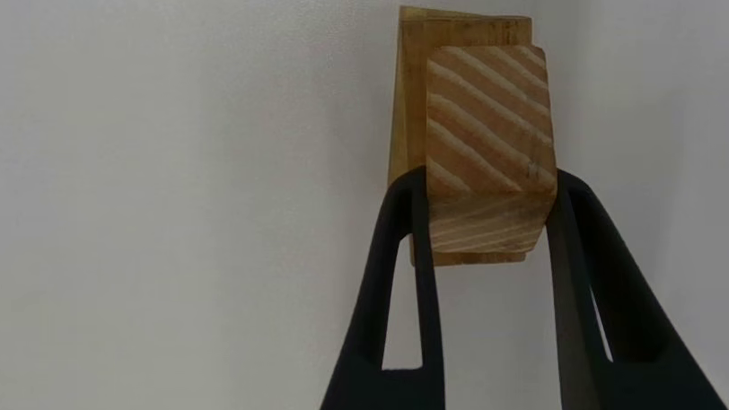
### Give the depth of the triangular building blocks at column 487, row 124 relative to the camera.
114 mm

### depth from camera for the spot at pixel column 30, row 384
214 mm

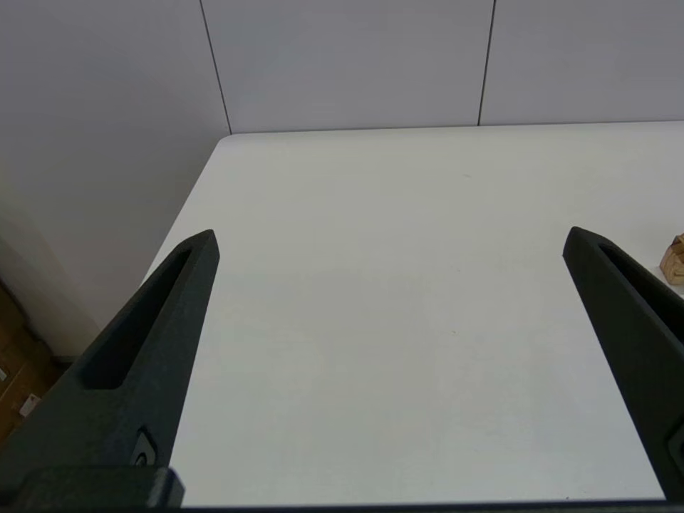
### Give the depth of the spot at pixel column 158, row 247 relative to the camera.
921 mm

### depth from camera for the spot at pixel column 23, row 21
658 mm

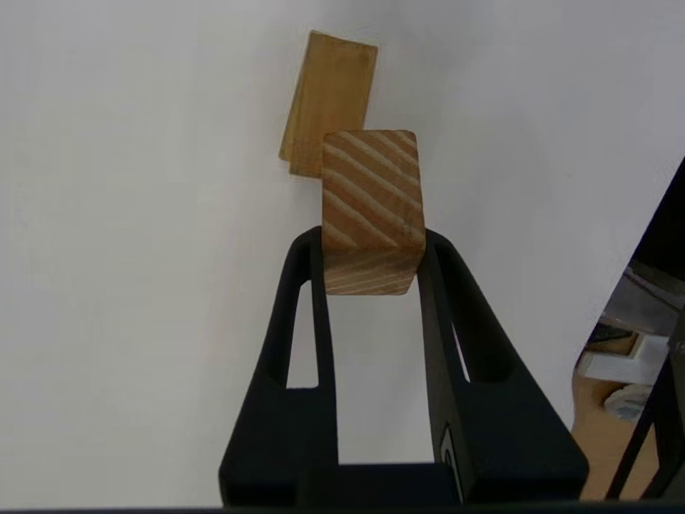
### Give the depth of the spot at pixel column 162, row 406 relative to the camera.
301 mm

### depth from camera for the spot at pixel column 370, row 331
292 mm

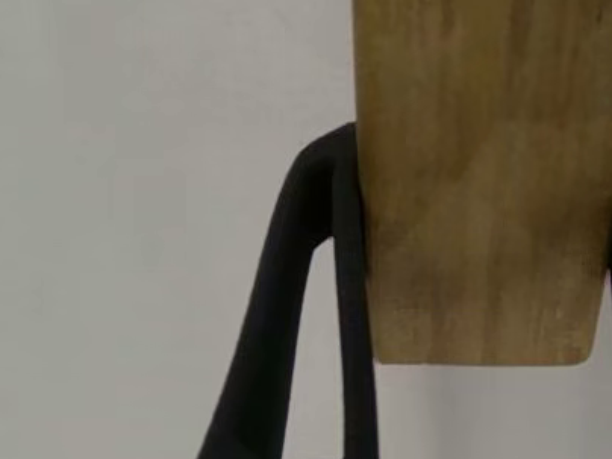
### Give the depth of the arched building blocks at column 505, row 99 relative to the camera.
97 mm

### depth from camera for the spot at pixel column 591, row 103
97 mm

